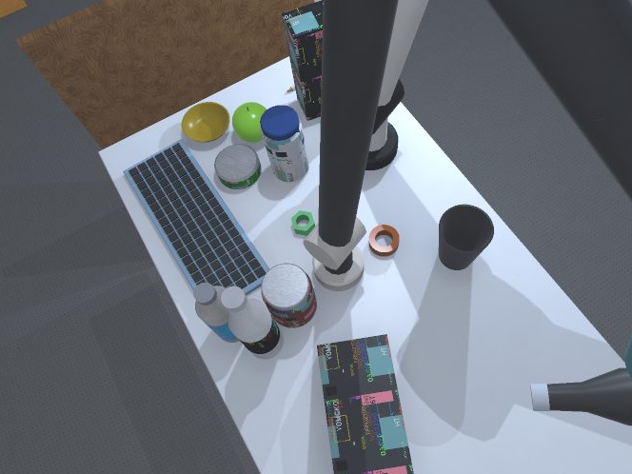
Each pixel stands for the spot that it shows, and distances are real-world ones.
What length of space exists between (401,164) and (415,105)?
110.1 cm

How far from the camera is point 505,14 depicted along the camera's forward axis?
25.9 cm

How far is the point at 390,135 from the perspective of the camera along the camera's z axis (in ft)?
3.19

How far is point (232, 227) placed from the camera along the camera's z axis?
3.087 feet

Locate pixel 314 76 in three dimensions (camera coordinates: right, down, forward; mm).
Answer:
(-2, -293, 946)

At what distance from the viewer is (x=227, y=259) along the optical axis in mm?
911

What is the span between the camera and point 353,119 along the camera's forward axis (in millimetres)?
450

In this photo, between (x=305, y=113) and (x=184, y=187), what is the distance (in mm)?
279

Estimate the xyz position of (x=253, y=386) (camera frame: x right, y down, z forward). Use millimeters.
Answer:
(-101, 243, 827)

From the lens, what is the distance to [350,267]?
863 mm

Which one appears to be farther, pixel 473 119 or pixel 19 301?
pixel 473 119

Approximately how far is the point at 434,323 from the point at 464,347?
63 millimetres

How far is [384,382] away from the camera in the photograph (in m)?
0.76

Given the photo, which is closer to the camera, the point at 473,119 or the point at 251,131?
the point at 251,131

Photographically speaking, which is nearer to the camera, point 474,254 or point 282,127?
point 474,254

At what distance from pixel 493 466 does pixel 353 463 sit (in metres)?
0.21

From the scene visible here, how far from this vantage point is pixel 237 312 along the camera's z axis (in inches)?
26.06
